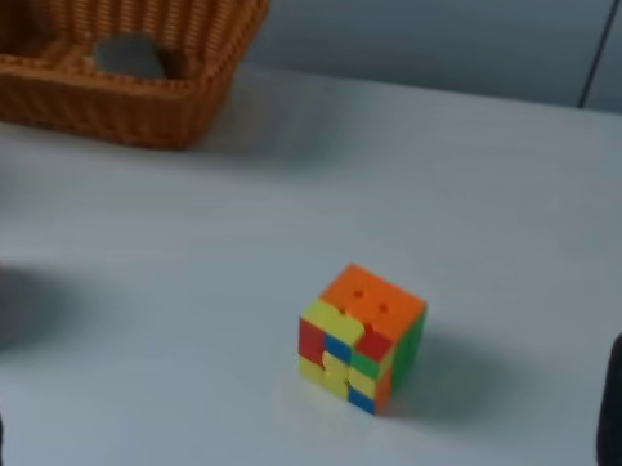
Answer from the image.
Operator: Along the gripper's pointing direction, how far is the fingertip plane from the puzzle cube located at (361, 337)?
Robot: 10 inches
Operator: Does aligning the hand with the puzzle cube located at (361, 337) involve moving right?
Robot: Yes
